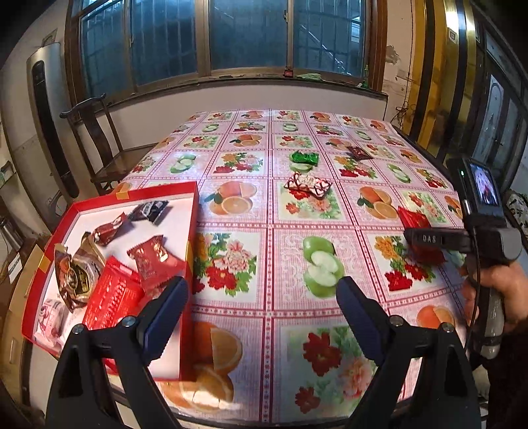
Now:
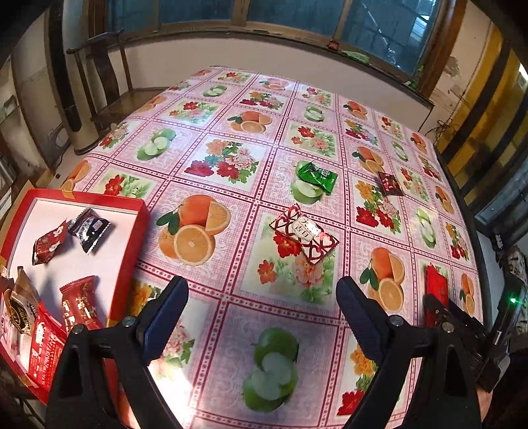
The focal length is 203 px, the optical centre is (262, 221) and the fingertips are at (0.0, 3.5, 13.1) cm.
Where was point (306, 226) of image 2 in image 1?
[308, 178]
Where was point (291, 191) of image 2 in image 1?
[291, 169]
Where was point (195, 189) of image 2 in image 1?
[225, 180]
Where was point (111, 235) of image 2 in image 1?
[169, 212]
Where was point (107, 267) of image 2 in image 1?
[174, 228]
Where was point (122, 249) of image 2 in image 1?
[189, 212]
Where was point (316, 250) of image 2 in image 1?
[320, 190]
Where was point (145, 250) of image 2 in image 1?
[201, 215]
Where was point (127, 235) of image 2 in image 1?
[190, 204]
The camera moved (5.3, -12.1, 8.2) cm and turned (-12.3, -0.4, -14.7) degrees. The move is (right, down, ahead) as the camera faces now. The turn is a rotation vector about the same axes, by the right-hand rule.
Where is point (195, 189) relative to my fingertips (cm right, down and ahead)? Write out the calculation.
Same point in image 1: (225, 180)
Lens distortion: small
With the camera's turn undone = (225, 180) rotated by (12.3, 0.4, 14.7) degrees = (242, 124)
Parallax in y = 124 - 189 = -65 px
Pixels from centre = 124 - 221 = -97 px
Depth = (focal length * move down - pixels from centre * move ahead) / parallax = (203 * (-12.1) - (-97) * 8.2) / (-65) = (-2456.3 - (-795.4)) / (-65) = -1660.9 / (-65) = 25.6 cm
Right of the camera ~ -8.9 cm
Down from the camera ~ -4.2 cm
Offset = (right, down, depth) - fingertips = (-8.9, -4.2, 25.6) - (0.0, 3.5, 13.1) = (-8.9, -7.7, 12.5) cm
Between the fingers? no
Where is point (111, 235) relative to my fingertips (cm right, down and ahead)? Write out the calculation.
Same point in image 1: (169, 212)
Lens distortion: too large to triangulate
Depth ~ 18.0 cm
Right of the camera ~ -16.9 cm
Down from the camera ~ 1.5 cm
Offset = (right, down, depth) - fingertips = (-16.9, 1.5, 18.0) - (0.0, 3.5, 13.1) = (-16.9, -2.0, 4.9) cm
Between the fingers? no
